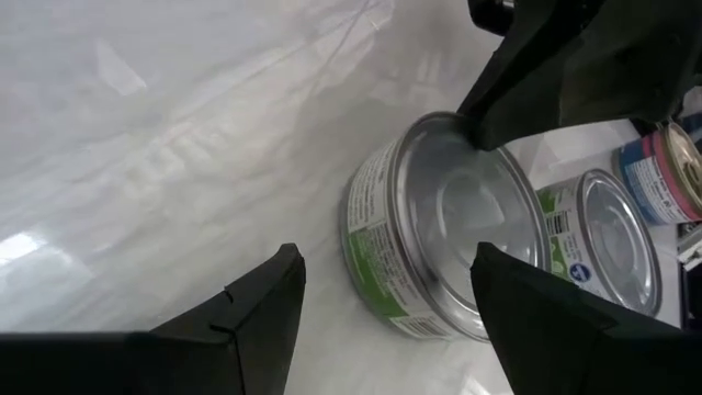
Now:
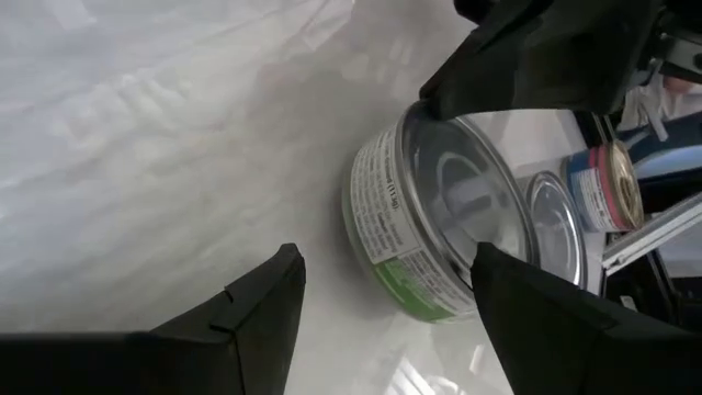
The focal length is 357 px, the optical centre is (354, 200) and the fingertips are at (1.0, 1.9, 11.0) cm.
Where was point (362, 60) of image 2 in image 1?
[390, 86]
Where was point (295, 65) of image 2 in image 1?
[325, 97]
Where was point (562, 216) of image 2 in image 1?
[619, 212]
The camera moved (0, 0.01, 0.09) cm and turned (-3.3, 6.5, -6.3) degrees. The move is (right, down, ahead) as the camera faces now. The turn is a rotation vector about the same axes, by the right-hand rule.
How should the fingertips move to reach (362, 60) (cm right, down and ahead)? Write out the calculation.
Match in image 1: (390, 86)
Lens distortion: small
Without the rotation = (390, 86) rotated by (3.3, -6.5, 6.3) degrees = (363, 66)
Parallax in y = 66 - 60 = 6 px, too small to triangulate
Estimated depth: about 17.2 cm
Right of the camera = (x - centre x) * depth / focal length = (362 - 354) * 17.2 / 357 = 0.4 cm
Down from the camera = (y - centre y) * depth / focal length = (60 - 200) * 17.2 / 357 = -6.7 cm
From the fingertips = (right, down, depth) - fingertips = (0.4, -6.7, 17.2) - (1.0, 1.9, 11.0) = (-0.6, -8.6, 6.2) cm
If I closed now, would that point be between the fingertips? no
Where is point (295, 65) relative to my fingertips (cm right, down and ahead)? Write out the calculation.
Match in image 1: (325, 97)
Lens distortion: small
Without the rotation = (325, 97) rotated by (3.3, -6.5, 6.3) degrees = (296, 68)
Parallax in y = 68 - 65 = 3 px, too small to triangulate
Estimated depth: about 14.2 cm
Right of the camera = (x - centre x) * depth / focal length = (295 - 354) * 14.2 / 357 = -2.3 cm
Down from the camera = (y - centre y) * depth / focal length = (65 - 200) * 14.2 / 357 = -5.4 cm
From the fingertips = (right, down, depth) - fingertips = (-2.3, -5.4, 14.2) - (1.0, 1.9, 11.0) = (-3.3, -7.3, 3.2) cm
If I closed now, would that point be between the fingertips? no
